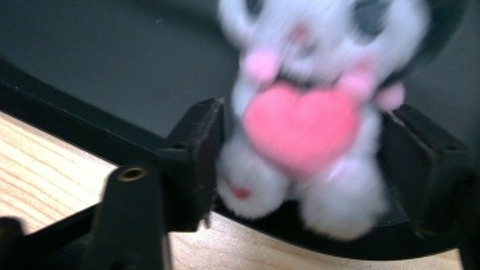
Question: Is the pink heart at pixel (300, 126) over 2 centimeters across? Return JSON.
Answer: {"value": true}

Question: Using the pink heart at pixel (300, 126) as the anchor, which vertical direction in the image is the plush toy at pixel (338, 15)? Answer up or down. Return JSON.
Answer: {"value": "up"}

